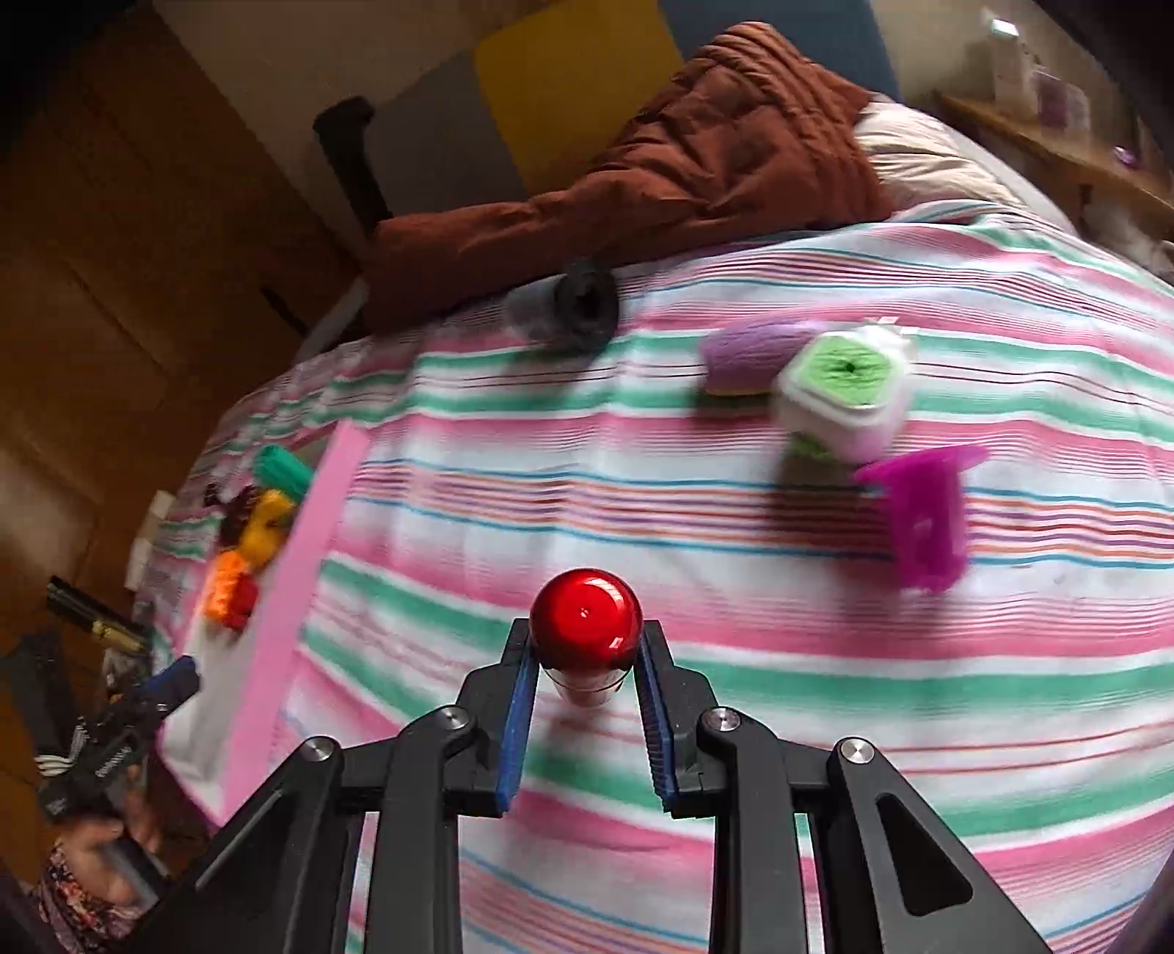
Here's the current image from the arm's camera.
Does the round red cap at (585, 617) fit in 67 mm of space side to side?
Yes.
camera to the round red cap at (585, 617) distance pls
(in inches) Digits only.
4.2
